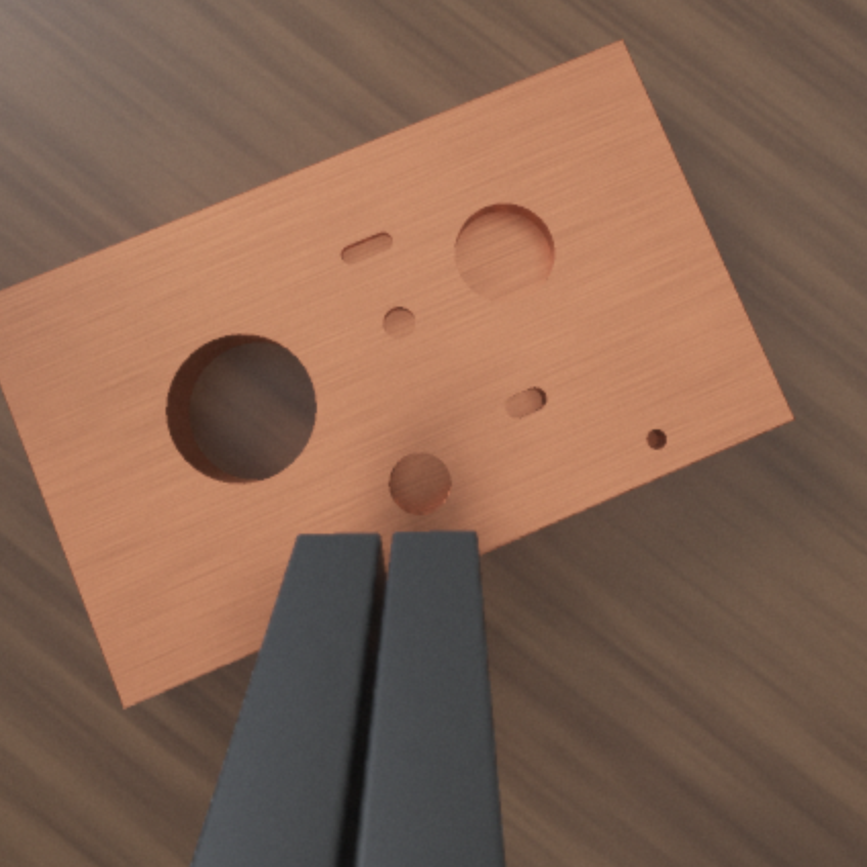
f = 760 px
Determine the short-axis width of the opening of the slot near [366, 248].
Roughly 5 millimeters
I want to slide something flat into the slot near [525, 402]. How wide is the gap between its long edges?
Roughly 6 millimeters
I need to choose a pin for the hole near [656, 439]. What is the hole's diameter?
Roughly 5 millimeters
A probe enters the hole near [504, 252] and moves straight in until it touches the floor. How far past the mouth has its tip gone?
Roughly 7 millimeters
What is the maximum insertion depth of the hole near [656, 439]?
Roughly 8 millimeters
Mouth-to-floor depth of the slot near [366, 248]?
Roughly 3 millimeters
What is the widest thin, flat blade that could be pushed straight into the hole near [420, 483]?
Roughly 16 millimeters
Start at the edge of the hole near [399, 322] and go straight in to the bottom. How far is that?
Roughly 5 millimeters
